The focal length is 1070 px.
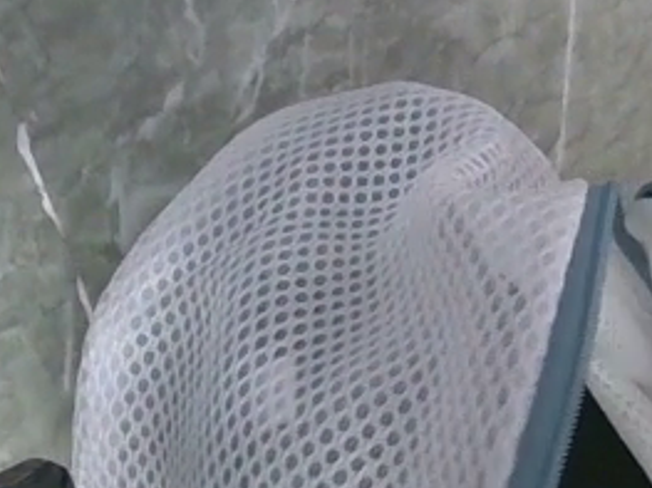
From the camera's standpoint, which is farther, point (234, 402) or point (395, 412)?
point (234, 402)

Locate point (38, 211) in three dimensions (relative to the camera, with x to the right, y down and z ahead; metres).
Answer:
(-0.072, -0.007, 0.279)

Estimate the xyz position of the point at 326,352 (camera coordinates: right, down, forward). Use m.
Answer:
(0.000, 0.021, 0.202)

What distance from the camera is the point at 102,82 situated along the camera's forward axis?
11.22 inches

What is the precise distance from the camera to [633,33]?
36.3 centimetres

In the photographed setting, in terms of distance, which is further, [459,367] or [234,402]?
[234,402]

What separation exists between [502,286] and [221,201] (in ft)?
0.25

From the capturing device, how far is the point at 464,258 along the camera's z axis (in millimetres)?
193

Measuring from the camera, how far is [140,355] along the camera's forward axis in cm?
22.7

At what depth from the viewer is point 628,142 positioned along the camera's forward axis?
36.5 centimetres

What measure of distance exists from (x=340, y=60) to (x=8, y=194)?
0.329 ft

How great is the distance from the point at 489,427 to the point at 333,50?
16.8 cm

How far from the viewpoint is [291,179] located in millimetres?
231

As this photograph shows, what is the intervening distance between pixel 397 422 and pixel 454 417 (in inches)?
0.49

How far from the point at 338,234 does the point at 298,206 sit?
0.47 inches

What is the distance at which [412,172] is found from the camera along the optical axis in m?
0.23

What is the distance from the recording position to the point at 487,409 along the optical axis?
6.74 inches

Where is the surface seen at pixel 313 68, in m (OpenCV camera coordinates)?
(-0.003, -0.049, 0.311)

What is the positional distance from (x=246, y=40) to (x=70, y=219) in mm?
68

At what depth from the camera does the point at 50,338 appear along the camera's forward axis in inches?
11.07
